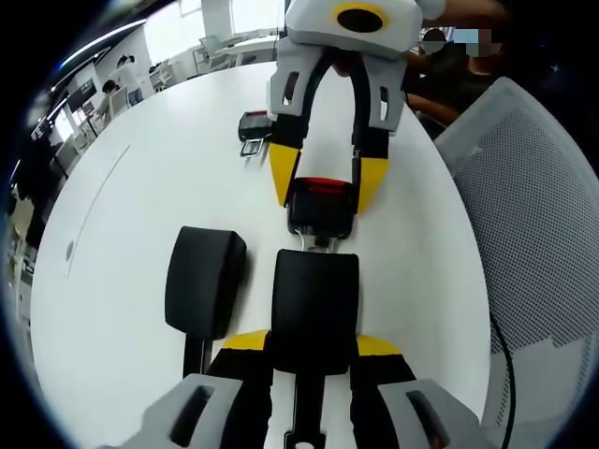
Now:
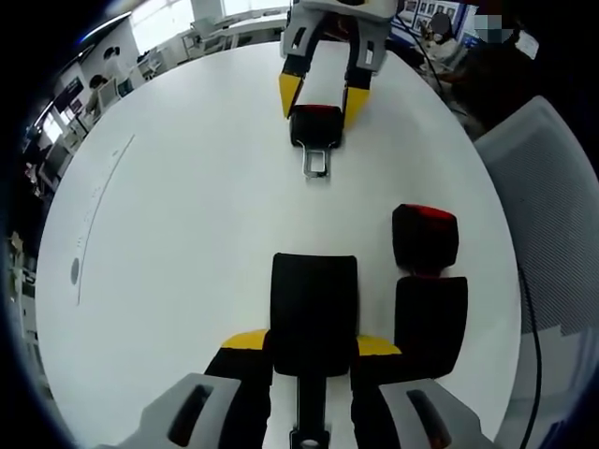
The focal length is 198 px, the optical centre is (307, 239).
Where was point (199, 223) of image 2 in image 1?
[155, 214]
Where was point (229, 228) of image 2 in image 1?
[172, 218]
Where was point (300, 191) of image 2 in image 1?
[226, 190]
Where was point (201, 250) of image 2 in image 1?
[152, 233]
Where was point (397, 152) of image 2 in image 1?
[325, 153]
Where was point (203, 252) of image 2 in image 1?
[153, 235]
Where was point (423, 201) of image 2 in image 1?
hidden
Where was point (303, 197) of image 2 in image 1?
[226, 195]
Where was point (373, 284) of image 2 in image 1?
[267, 268]
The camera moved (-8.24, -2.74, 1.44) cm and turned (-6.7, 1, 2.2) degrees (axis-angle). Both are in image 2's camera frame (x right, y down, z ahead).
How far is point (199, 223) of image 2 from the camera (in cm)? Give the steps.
Match in image 1: (155, 214)
Lens distortion: too large to triangulate
Depth by eye ~ 15.3 cm
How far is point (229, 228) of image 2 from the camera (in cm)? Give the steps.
Match in image 1: (172, 218)
Lens distortion: too large to triangulate
Depth by eye ~ 15.1 cm
